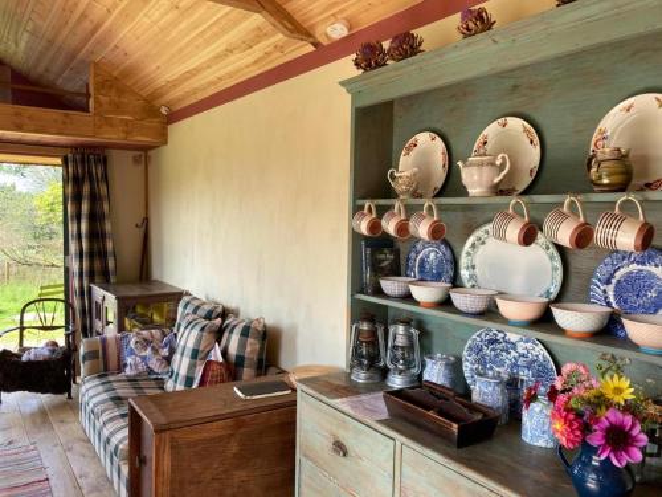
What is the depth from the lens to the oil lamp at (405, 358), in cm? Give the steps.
Edge pixels: (403, 319), (403, 387)
Actual span across the view: about 25.9 cm
Apparent span = 387 - 319 = 68 px
Focal length: about 530 px
Depth = focal length * actual span / apparent span = 530 * 25.9 / 68 = 201.9 cm
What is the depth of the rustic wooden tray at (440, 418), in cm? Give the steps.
Edge pixels: (388, 390), (490, 437)
Actual span across the view: about 33.9 cm
Apparent span = sqrt((490 - 388)^2 + (437 - 390)^2) = 112 px
Depth = focal length * actual span / apparent span = 530 * 33.9 / 112 = 160.4 cm
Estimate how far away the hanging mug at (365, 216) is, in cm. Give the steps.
Edge pixels: (368, 200), (368, 236)
Actual span across the view: about 13.6 cm
Apparent span = 236 - 200 = 36 px
Depth = focal length * actual span / apparent span = 530 * 13.6 / 36 = 200.2 cm
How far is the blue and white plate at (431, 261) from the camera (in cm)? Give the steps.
Edge pixels: (405, 263), (456, 263)
Actual span across the view: about 19.7 cm
Apparent span = 456 - 405 = 51 px
Depth = focal length * actual span / apparent span = 530 * 19.7 / 51 = 204.7 cm
